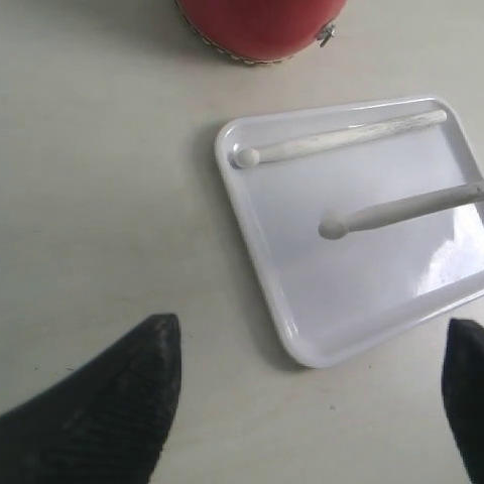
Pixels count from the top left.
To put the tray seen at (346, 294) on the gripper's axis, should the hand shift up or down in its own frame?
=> down
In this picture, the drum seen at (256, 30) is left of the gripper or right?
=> left
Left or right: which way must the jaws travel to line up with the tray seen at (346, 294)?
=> right
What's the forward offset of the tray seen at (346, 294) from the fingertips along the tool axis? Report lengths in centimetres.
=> approximately 23.7cm
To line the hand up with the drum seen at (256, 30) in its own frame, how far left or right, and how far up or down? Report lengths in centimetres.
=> left: 4.4cm, up: 7.3cm
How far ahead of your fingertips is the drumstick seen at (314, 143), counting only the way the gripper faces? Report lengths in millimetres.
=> approximately 302mm
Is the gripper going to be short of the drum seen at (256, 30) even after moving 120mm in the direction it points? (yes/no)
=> yes
